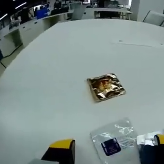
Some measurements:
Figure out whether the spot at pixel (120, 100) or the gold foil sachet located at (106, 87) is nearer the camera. spot at pixel (120, 100)
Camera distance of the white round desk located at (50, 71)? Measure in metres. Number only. 0.265
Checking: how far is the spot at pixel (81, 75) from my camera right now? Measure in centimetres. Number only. 23.1
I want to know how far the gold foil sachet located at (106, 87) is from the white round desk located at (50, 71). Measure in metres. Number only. 0.154
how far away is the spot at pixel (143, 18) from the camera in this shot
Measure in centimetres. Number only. 185.9
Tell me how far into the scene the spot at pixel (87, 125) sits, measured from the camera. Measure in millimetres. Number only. 147
